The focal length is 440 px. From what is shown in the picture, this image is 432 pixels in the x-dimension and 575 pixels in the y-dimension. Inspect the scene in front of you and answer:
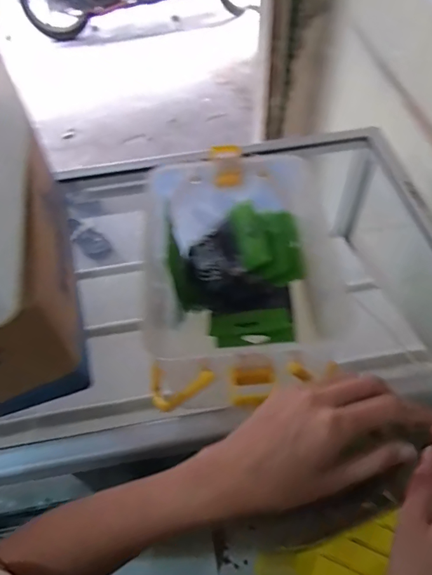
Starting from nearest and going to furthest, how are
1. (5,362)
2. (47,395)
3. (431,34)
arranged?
(5,362)
(47,395)
(431,34)

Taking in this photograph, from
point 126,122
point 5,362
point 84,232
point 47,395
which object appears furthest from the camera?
point 126,122

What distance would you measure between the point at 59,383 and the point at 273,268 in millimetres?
276

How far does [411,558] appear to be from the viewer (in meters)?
0.285

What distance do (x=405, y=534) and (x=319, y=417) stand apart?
0.114m

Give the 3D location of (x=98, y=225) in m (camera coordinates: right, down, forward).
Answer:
(-0.480, -0.254, 1.787)

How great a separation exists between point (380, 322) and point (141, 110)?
1918 millimetres

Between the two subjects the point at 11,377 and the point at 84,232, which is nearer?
the point at 11,377

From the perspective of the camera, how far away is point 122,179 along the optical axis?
2.528 ft

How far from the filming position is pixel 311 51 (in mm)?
1254

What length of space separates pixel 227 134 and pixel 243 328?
2124 millimetres

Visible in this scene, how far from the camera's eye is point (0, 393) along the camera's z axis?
0.466 meters

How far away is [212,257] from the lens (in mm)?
558

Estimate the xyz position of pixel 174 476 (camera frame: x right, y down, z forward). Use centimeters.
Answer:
(-3.0, 13.7, 31.7)

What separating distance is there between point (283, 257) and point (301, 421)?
0.264 m

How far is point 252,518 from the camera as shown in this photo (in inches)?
46.10

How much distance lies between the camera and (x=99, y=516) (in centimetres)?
31.2

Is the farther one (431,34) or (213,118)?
(213,118)

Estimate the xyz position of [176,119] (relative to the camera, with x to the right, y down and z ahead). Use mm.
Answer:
(-209, -884, 2296)

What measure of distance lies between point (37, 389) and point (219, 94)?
2203 mm

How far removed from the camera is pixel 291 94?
135.0 cm

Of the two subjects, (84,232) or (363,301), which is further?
(84,232)

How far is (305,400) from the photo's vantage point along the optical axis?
0.903ft
